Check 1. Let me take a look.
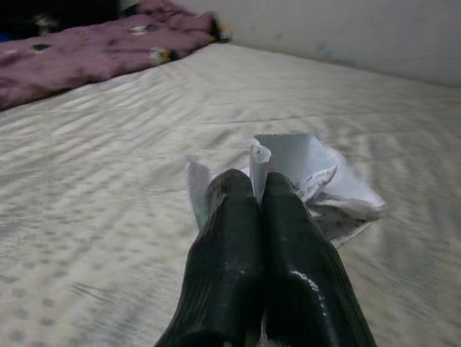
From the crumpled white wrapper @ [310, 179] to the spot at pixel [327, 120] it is 22.1 inches.
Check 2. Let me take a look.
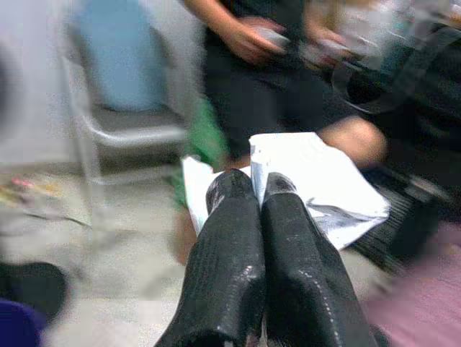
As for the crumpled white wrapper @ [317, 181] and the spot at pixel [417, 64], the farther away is the spot at pixel [417, 64].
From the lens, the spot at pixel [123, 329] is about 33.5 inches away.
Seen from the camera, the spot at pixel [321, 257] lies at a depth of 2.4 inches.
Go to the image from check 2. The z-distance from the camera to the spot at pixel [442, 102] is 33.8 inches.
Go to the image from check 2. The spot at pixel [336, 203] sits 4.4 inches from the camera.
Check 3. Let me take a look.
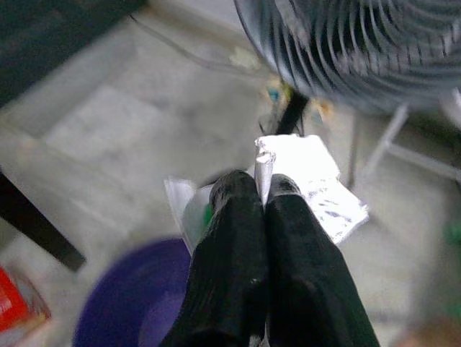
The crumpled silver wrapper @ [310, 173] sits 4.9 inches from the camera.
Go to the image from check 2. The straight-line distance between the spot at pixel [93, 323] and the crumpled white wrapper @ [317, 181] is 37.7 inches.
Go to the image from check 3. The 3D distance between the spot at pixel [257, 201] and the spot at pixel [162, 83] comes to 39.2 inches.
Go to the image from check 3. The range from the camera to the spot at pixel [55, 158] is 32.6 inches.
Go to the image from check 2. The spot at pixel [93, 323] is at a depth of 33.5 inches.
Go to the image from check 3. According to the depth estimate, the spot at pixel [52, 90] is 36.2 inches from the camera.
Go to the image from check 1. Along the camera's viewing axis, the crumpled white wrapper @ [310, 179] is 4.4 inches out.
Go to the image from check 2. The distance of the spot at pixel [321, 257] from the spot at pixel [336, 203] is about 2.2 inches.
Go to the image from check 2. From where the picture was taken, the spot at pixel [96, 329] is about 33.1 inches away.
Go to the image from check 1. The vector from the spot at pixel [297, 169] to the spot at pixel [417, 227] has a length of 12.6 inches.
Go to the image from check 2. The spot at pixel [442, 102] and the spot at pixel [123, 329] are 45.0 inches apart.
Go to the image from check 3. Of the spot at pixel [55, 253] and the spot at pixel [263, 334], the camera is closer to the spot at pixel [263, 334].
